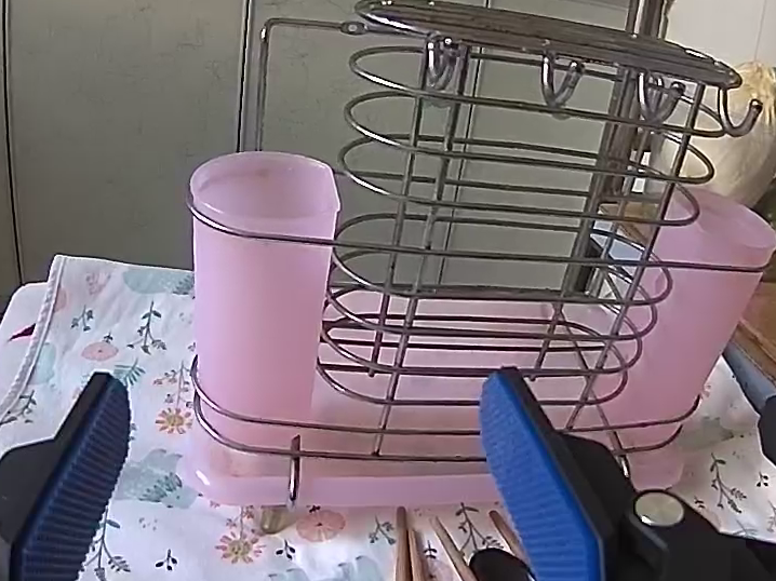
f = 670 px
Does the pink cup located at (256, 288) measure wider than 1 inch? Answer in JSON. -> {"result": true}
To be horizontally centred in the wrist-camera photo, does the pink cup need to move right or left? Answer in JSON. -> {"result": "right"}
